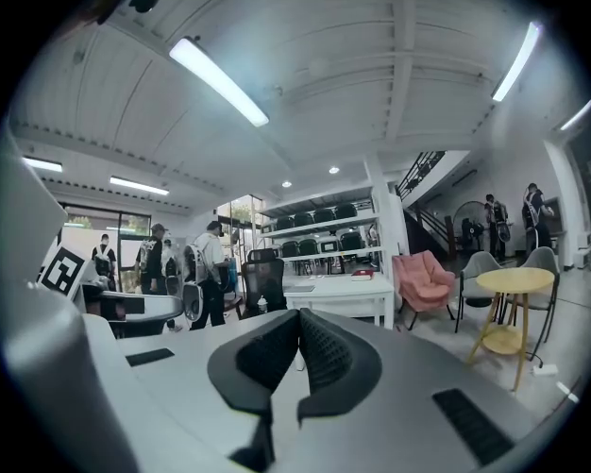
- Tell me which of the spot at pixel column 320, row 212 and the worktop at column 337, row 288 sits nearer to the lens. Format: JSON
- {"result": "worktop at column 337, row 288"}
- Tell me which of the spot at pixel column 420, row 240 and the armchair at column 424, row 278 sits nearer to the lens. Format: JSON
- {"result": "armchair at column 424, row 278"}
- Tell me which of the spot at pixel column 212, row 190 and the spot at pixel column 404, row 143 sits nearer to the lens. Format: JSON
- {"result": "spot at pixel column 404, row 143"}
